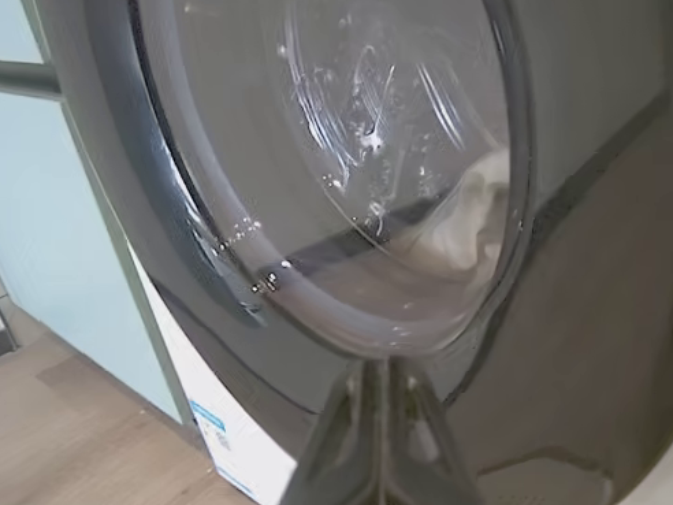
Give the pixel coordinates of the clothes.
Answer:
(472, 211)

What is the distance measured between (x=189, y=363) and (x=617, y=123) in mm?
532

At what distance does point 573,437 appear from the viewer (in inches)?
9.45

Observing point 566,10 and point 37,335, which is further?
point 37,335

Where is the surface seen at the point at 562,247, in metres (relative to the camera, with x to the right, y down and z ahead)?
(0.074, -0.002, 0.215)

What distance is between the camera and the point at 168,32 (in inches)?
17.07

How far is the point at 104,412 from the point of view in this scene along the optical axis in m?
0.96

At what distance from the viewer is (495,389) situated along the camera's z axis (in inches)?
10.72

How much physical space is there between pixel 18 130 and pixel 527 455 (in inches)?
24.54

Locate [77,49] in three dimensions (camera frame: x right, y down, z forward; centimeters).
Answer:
(-17.1, -13.4, 46.1)

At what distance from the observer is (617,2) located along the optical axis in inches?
6.58

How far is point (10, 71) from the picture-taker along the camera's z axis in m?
0.65

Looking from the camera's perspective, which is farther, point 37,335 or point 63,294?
point 37,335

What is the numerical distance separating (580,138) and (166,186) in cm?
35.4

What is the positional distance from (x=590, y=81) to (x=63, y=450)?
0.90 metres

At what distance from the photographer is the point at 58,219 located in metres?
0.73

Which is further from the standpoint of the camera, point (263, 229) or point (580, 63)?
point (263, 229)

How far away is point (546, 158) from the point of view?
207mm
